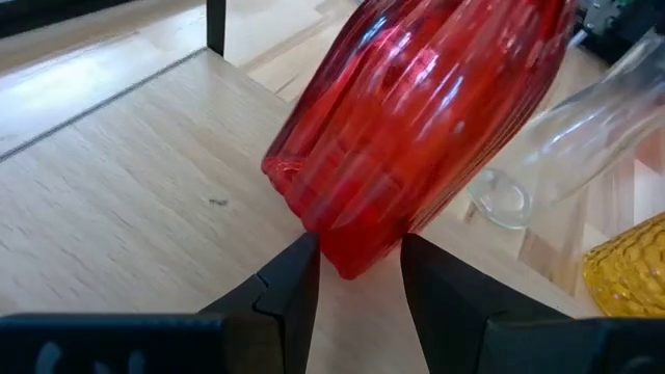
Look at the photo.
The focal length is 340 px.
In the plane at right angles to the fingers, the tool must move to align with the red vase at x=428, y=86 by 12 mm right and 51 mm up.
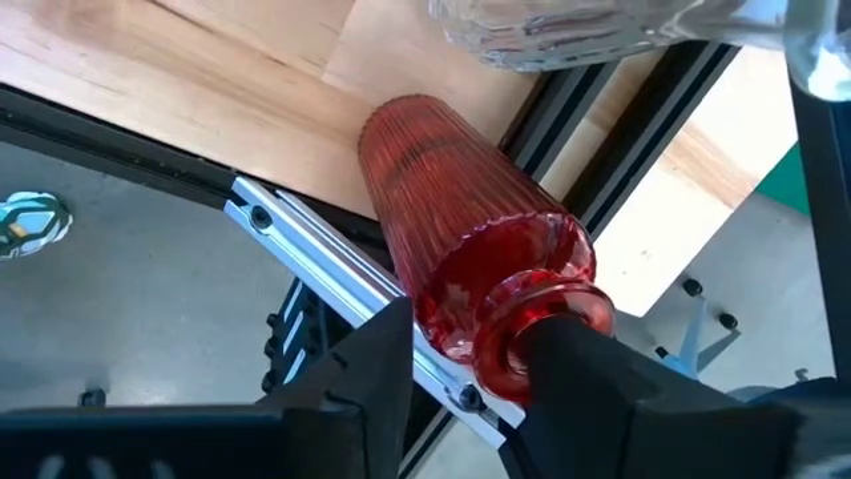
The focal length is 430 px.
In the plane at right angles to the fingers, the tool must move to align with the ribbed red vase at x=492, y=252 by 3 mm right and 18 mm up.
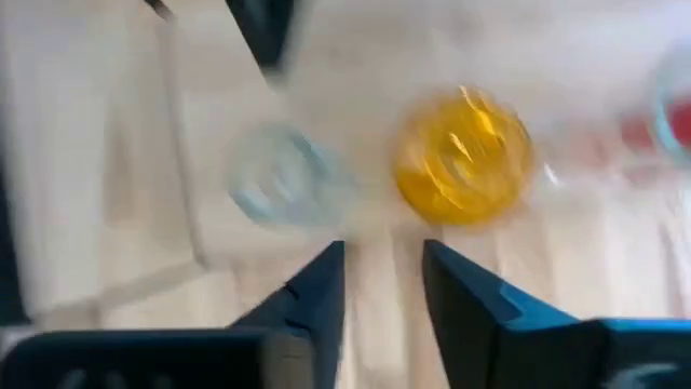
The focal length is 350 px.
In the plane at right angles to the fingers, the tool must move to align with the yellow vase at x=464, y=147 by 42 mm right and 19 mm up.
